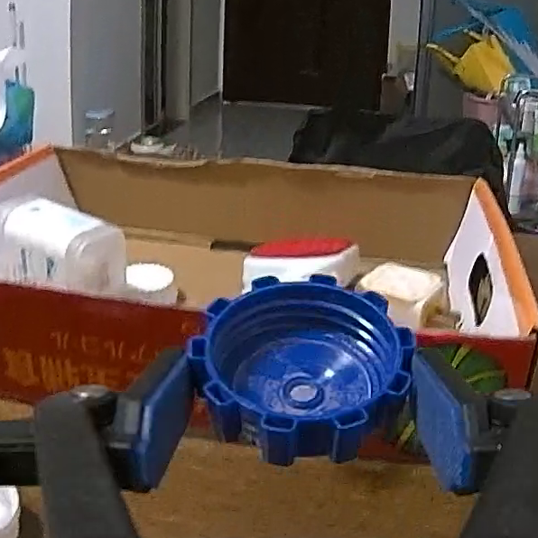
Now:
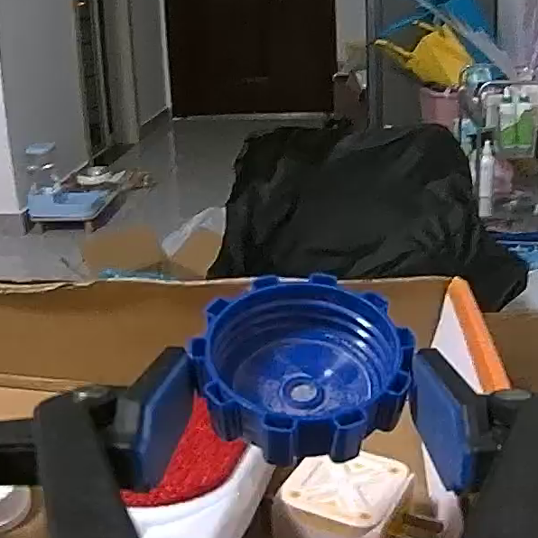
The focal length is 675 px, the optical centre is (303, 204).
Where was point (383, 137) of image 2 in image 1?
[427, 126]
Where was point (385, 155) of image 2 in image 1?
[428, 143]
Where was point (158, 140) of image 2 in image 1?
[207, 120]
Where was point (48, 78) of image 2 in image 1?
[112, 48]
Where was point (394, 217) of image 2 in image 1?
hidden
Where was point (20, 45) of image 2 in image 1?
[90, 14]
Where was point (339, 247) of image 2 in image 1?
hidden
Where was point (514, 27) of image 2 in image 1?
out of view
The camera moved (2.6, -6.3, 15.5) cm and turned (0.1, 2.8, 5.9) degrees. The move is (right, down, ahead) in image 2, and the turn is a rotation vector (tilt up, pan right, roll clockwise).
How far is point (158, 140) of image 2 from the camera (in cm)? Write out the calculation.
Same point in image 1: (207, 120)
Lens distortion: small
Without the rotation = (207, 120) rotated by (-0.1, -2.8, -5.9) degrees = (165, 133)
Shift in x = 165 − 158 = 7 px, too small to triangulate
Estimated depth ≈ 400.5 cm
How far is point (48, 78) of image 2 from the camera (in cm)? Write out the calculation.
Same point in image 1: (112, 48)
Lens distortion: too large to triangulate
Estimated depth ≈ 286.8 cm
